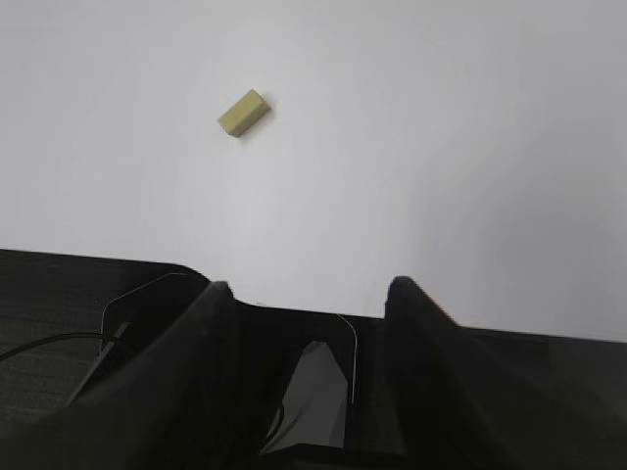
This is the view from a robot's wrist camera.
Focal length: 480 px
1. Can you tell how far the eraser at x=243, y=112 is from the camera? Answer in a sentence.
The range from the camera to the eraser at x=243, y=112 is 303 mm.
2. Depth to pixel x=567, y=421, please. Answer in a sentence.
The z-distance from the camera to pixel x=567, y=421 is 64 mm.
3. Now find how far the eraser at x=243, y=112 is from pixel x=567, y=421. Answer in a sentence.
The eraser at x=243, y=112 lies at a distance from pixel x=567, y=421 of about 268 mm.
